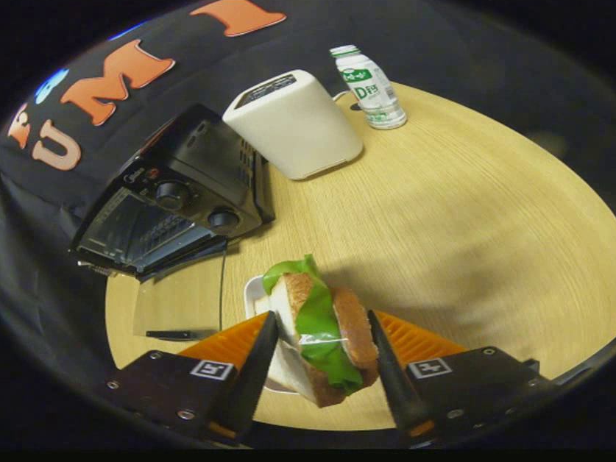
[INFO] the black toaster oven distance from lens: 21 cm.
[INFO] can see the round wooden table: Yes.
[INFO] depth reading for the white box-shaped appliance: 24 cm.
